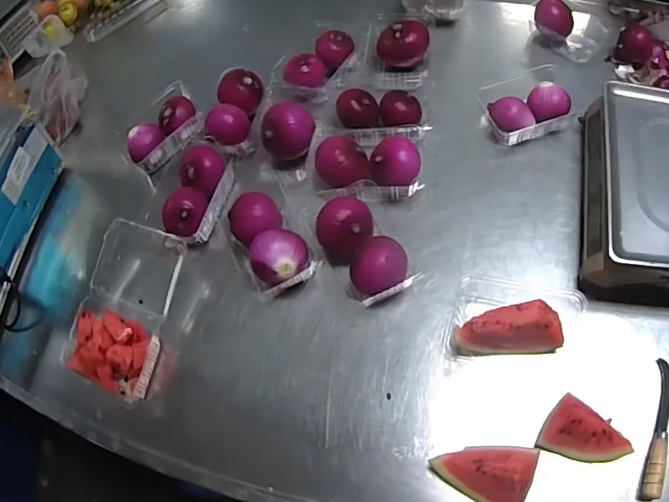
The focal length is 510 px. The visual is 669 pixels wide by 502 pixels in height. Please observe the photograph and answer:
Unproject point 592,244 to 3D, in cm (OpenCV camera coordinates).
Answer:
(36.3, -0.4, 66.4)

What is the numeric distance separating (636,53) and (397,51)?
487 millimetres

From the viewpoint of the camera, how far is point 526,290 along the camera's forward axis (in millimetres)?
698

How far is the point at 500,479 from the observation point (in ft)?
1.759

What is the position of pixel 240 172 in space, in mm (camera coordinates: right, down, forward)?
(-167, -128, 878)

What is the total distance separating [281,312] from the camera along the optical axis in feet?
2.512

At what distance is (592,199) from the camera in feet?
2.233

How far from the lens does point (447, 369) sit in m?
0.690

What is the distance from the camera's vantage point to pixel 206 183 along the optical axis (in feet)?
2.657

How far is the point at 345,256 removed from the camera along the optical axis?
749 mm

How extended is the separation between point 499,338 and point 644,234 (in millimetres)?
243

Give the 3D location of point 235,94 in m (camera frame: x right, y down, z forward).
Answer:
(-0.190, -0.267, 0.887)

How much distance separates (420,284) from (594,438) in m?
0.325

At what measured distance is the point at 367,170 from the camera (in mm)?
796

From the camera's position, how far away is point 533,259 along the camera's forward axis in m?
0.720

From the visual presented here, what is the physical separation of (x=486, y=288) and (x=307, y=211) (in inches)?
11.16
